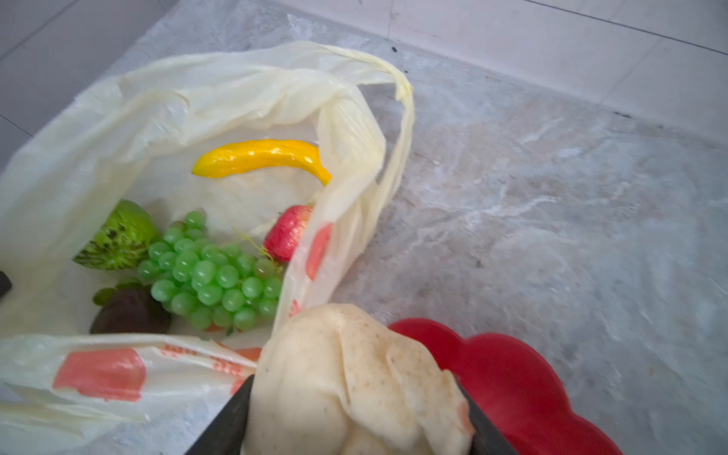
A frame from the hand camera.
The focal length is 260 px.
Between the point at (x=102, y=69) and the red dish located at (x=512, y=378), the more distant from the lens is the point at (x=102, y=69).
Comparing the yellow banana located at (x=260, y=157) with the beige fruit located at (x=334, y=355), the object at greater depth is the yellow banana.
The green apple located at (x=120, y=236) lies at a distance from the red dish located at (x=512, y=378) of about 14.5 in.
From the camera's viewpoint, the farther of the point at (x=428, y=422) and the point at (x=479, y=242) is the point at (x=479, y=242).
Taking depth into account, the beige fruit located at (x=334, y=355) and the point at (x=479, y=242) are 10.4 in apart.
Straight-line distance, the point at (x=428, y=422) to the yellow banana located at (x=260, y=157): 12.0 in.
